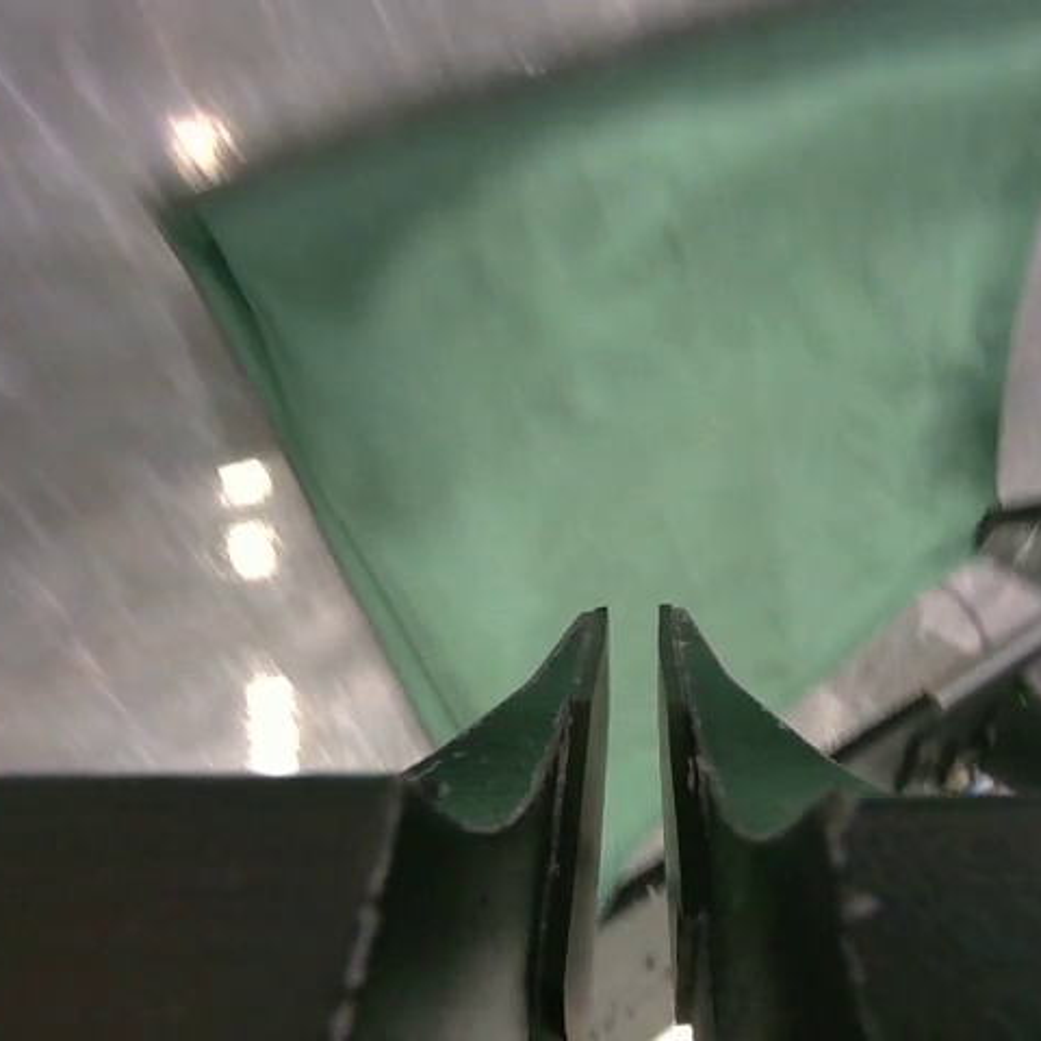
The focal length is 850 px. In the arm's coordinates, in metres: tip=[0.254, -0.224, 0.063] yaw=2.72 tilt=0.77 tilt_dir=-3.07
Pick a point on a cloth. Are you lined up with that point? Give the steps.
Cloth: at (636, 335)
Where the gripper would land if it went straight down: (465, 507)
Offset right in the picture ≈ 0.049 m
Offset up in the picture ≈ 0.028 m
Picture right, in the arm's axes = (cos(yaw), sin(yaw)) = (cos(2.72), sin(2.72)) = (-0.912, 0.409)
Picture up, in the arm's axes = (-sin(yaw), cos(yaw)) = (-0.409, -0.912)
Move = offset right * picture right + offset up * picture up = 0.049 * (-0.912, 0.409) + 0.028 * (-0.409, -0.912) = (-0.056, -0.005) m
Goal = tip + move = (0.254, -0.224) + (-0.056, -0.005) = (0.198, -0.229) m
Length of the move = sqrt((-0.056)^2 + (-0.005)^2) = 0.056 m
Lined up (within 0.02 m)? 0.056 >= 0.02, so no
